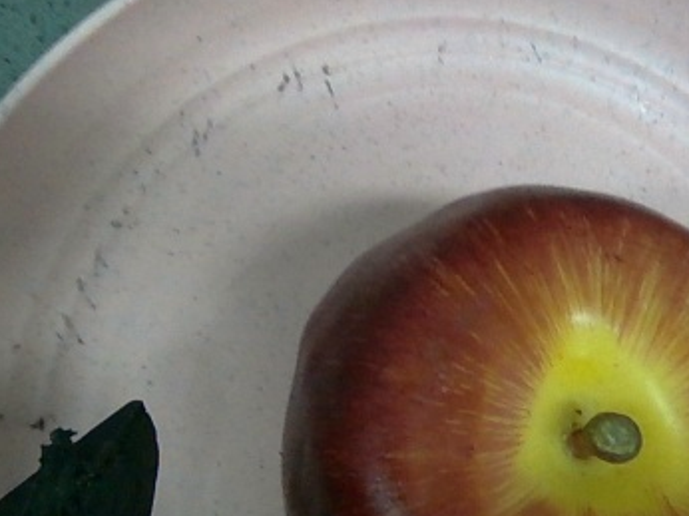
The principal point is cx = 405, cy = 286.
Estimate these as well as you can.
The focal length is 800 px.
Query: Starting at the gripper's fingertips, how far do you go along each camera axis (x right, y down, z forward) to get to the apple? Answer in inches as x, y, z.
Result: 0.3, 0.1, -0.3
